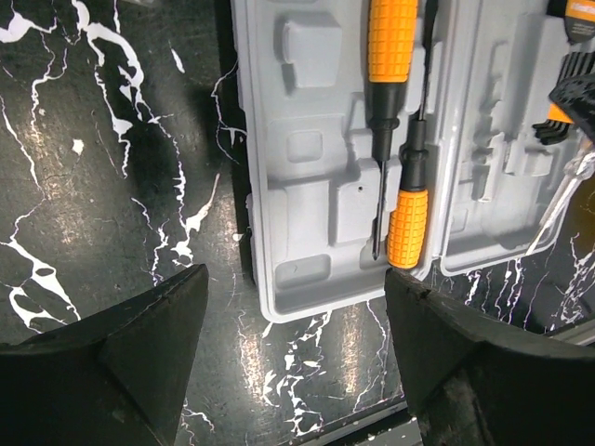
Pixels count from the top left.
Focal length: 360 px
forward gap from the gripper tips along the tool axis to the screwdriver at pixel (391, 32) = 10 cm
required lateral move for the screwdriver at pixel (391, 32) = Right
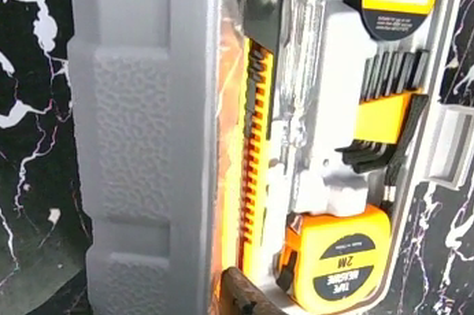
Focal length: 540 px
forward gap from the gripper tips along the tool axis to the tape measure at pixel (333, 258) = 8 cm
required lateral move for the tape measure at pixel (333, 258) = Right
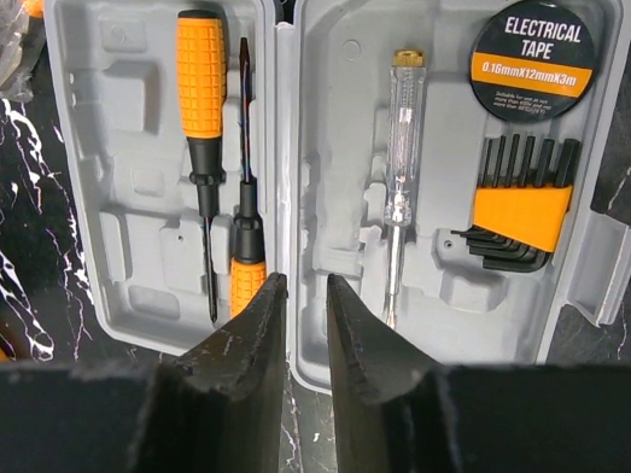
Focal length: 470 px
forward gap from the gripper tips along the tool axis to the screwdriver at pixel (200, 29) = 12 cm
required lateral move for the screwdriver at pixel (200, 29) = Left
